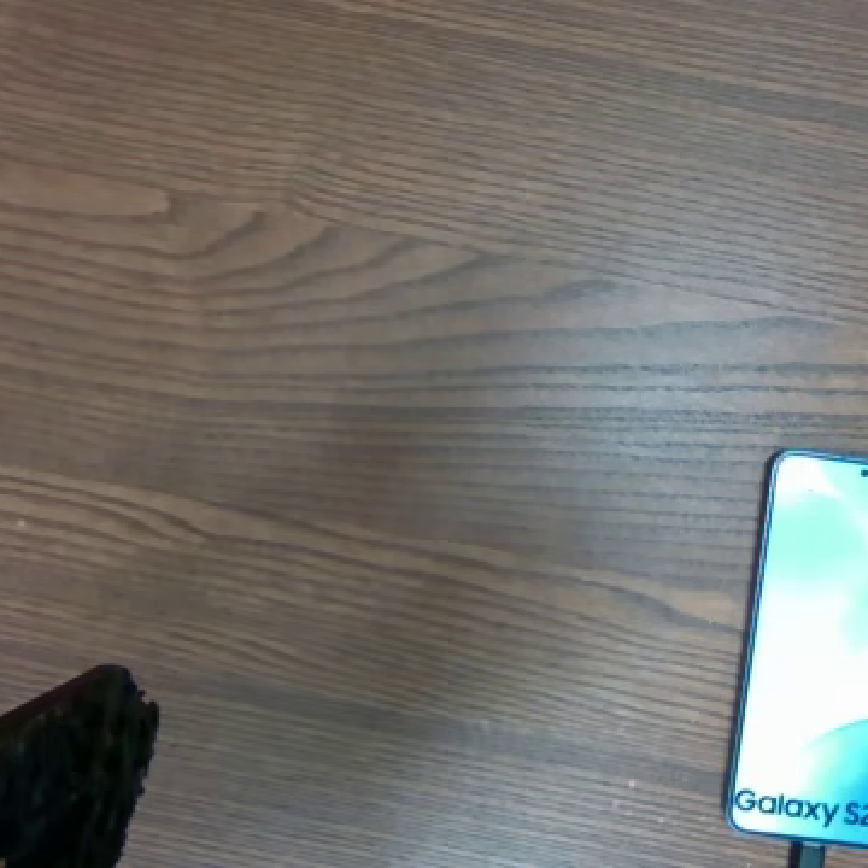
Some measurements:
Q: Looking at the gripper, is the phone at pixel [854, 522] off to its left or its right?
A: right
Q: How far does the hand have to reach forward to get level with the phone at pixel [854, 522]? (Unit: cm)
A: 20.1 cm
